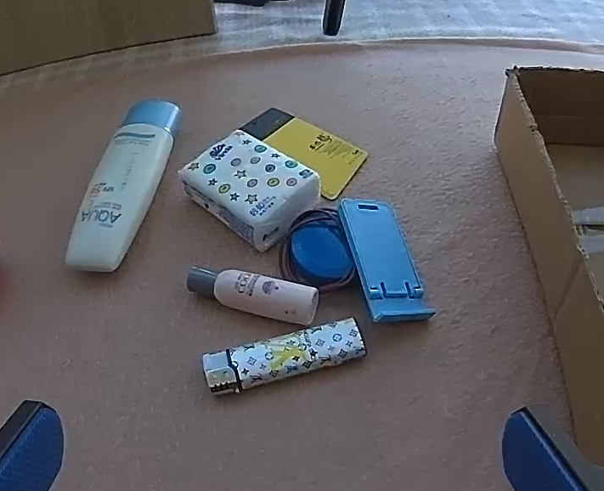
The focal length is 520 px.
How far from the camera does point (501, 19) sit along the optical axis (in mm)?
479

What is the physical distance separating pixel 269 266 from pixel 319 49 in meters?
0.233

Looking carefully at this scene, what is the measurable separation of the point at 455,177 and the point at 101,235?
0.750 feet

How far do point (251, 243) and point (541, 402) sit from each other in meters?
0.185

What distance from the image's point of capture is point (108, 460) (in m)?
0.234

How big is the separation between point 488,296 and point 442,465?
100 millimetres

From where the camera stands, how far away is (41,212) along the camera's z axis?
0.344 meters

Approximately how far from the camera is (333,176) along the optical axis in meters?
0.341

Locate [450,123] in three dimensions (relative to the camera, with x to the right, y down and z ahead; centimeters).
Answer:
(11.0, -9.0, 37.1)

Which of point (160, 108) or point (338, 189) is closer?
point (338, 189)

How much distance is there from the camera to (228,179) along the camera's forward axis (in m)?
0.309

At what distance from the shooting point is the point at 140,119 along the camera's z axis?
354 millimetres

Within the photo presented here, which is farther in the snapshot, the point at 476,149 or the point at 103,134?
the point at 103,134

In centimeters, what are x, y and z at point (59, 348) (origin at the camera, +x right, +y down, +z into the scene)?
(-14.0, 5.9, 27.6)

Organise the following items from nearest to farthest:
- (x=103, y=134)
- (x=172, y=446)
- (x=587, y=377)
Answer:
(x=587, y=377), (x=172, y=446), (x=103, y=134)

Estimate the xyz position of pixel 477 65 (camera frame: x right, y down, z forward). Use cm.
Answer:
(15.3, -15.5, 41.7)

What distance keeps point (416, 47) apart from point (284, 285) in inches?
11.16

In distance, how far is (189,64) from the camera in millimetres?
444

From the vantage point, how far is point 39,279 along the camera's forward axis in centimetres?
30.7

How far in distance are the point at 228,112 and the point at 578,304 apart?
0.284 m

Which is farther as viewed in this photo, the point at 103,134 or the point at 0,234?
the point at 103,134

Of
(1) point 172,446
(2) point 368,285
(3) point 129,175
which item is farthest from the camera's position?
(3) point 129,175

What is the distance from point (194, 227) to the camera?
1.064 ft
